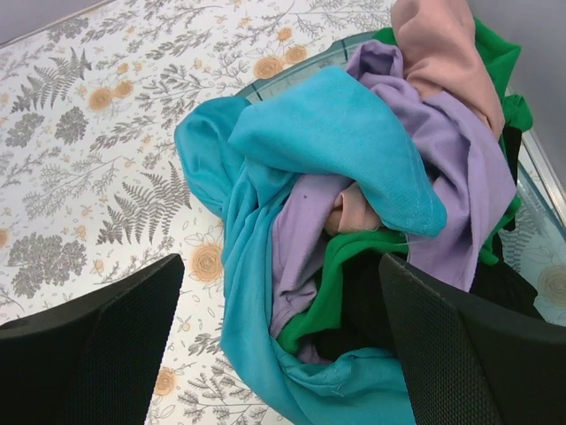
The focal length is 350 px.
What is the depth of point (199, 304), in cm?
40.1
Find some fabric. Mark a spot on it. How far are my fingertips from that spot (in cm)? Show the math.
Where the fingertips would meet: at (280, 261), depth ≈ 14.9 cm
Fabric: at (435, 30), depth ≈ 25.4 cm
Forward = object depth − fingertip depth = 25.4 − 14.9 = 10.5 cm
Right of the fingertips ≈ 11.4 cm
Down from the fingertips ≈ -15.6 cm
Total distance = √(forward² + right² + down²) = √(10.5² + 11.4² + (-15.6)²) = 22.0 cm
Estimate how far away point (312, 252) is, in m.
0.21
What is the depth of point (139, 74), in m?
0.51
